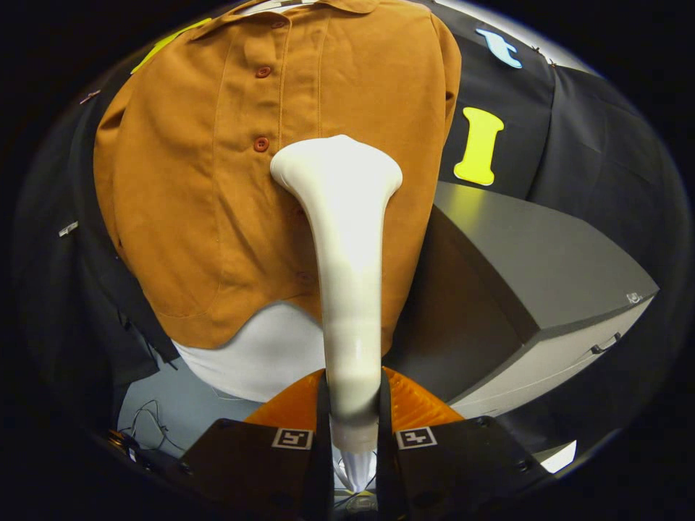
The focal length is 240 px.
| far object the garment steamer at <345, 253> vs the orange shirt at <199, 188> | the orange shirt |
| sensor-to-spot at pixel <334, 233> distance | 13.0 centimetres |
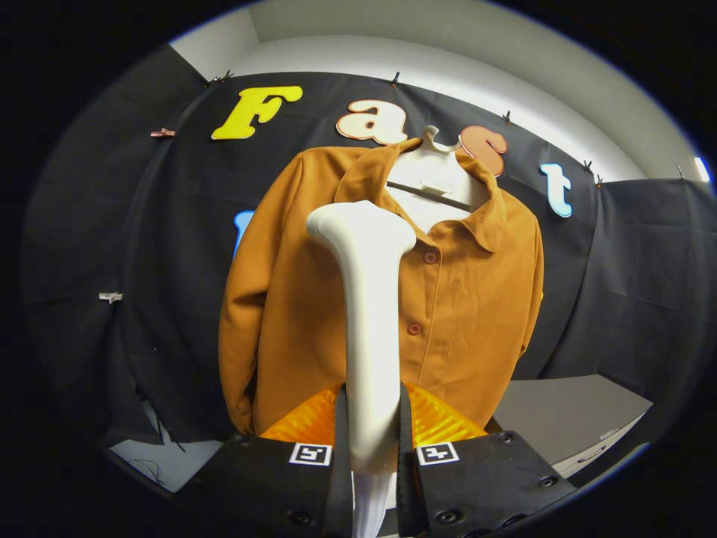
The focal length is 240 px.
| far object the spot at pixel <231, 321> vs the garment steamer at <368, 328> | the spot at pixel <231, 321> |
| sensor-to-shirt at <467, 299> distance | 28.6 centimetres |
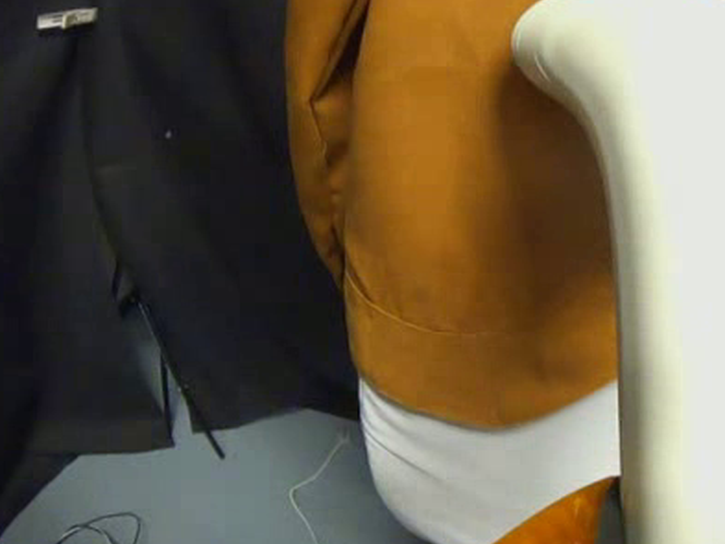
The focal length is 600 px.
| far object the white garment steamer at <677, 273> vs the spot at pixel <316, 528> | the spot at pixel <316, 528> |
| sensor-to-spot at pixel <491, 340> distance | 29.6 centimetres |
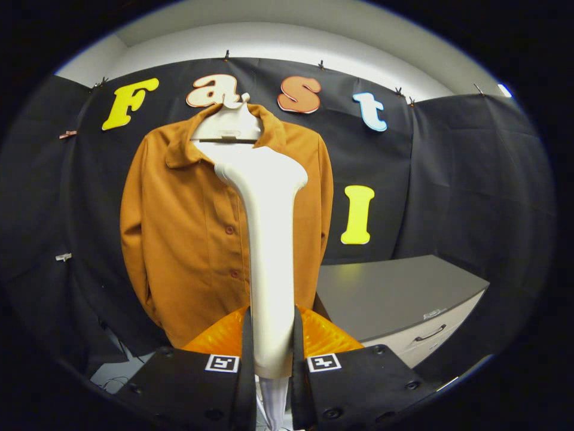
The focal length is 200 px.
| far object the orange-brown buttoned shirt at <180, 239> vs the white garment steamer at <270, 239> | the orange-brown buttoned shirt |
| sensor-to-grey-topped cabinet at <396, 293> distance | 35.8 centimetres |
